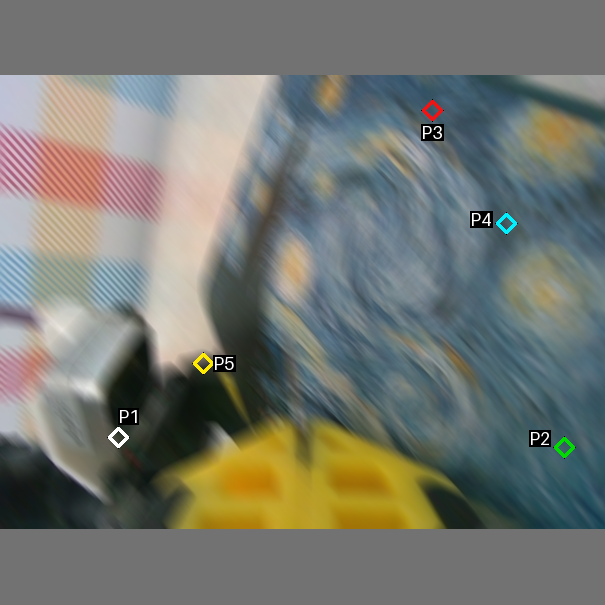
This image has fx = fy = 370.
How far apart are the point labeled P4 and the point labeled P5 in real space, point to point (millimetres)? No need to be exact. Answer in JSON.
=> {"result_mm": 182}
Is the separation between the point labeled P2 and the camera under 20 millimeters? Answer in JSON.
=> {"result": false}
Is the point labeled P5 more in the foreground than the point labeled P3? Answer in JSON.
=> {"result": false}
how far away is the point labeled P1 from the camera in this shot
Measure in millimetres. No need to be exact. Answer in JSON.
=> {"result_mm": 148}
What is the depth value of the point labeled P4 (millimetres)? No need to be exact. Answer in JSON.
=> {"result_mm": 66}
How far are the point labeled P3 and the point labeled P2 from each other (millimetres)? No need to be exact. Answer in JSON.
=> {"result_mm": 69}
